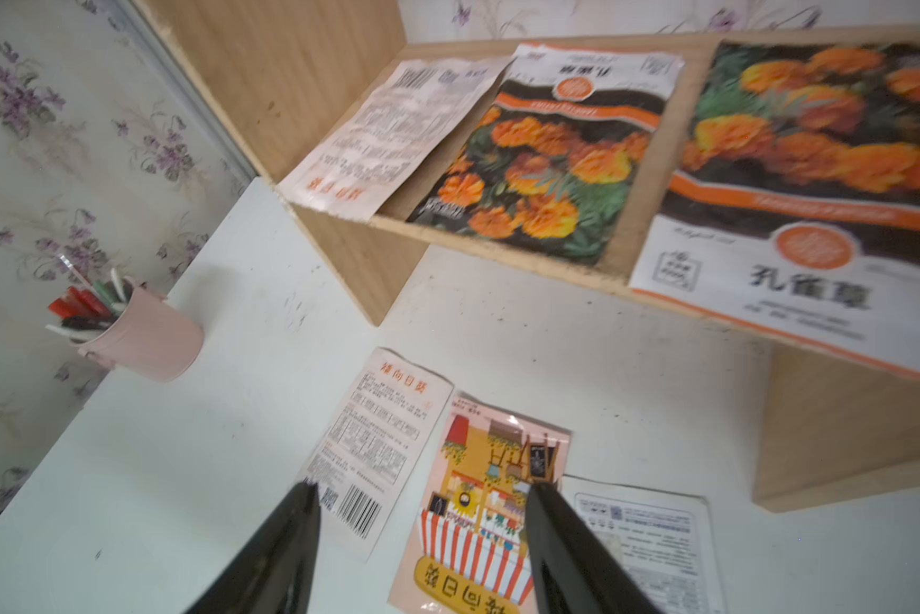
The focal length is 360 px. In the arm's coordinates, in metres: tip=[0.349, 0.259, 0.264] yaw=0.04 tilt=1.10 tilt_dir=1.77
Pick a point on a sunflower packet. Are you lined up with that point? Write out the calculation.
Sunflower packet: at (534, 188)
Going straight down, the gripper lands at: (504, 546)
Error right in the image: about 0.054 m
Error up in the image: about 0.144 m
Image right, in the arm's axes = (cos(yaw), sin(yaw)) = (cos(0.04), sin(0.04)) = (0.999, 0.040)
Image up, in the arm's axes = (-sin(yaw), cos(yaw)) = (-0.040, 0.999)
Move = error right * image right + error up * image up = 0.054 * (0.999, 0.040) + 0.144 * (-0.040, 0.999) = (0.048, 0.146) m
Goal = tip + move = (0.349, 0.259) + (0.048, 0.146) = (0.397, 0.405) m
Distance to move = sqrt(0.048^2 + 0.146^2) = 0.154 m
Lined up (within 0.02 m)? 0.154 >= 0.02, so no
